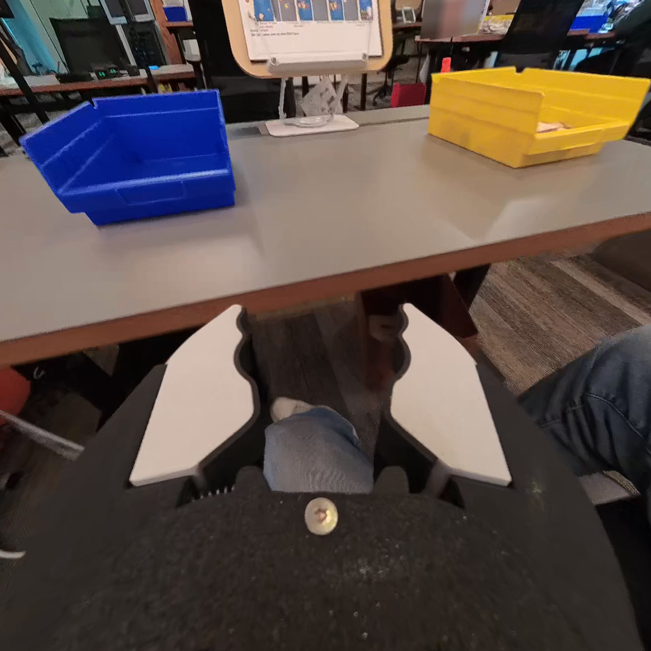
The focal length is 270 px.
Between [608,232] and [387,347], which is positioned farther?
[387,347]

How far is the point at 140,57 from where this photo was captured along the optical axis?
1513 millimetres

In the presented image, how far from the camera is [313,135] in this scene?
0.657 m

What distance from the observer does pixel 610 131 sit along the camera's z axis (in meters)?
0.453

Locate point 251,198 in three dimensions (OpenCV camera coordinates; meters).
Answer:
(-0.112, -0.194, 0.418)

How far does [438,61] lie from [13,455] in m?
3.785

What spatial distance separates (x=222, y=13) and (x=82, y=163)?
5.104ft

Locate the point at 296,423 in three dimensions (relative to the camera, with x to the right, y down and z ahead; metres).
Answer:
(-0.041, 0.141, 0.395)

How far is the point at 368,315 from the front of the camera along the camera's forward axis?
1.177m

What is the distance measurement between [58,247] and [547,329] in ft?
4.775

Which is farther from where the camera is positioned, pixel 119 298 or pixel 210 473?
pixel 119 298

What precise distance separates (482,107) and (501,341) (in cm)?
85.4

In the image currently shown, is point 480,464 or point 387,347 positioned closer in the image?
point 480,464

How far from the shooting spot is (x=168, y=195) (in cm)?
35.5

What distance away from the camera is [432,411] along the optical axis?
7.3 cm

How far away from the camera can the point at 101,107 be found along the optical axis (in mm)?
477

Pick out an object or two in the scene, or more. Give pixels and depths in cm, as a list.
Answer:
- document stand (309, 65): 55.8 cm
- yellow box (529, 115): 41.2 cm
- grey table (317, 211): 38.1 cm
- blue box (140, 154): 53.4 cm

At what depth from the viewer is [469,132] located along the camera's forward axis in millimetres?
524
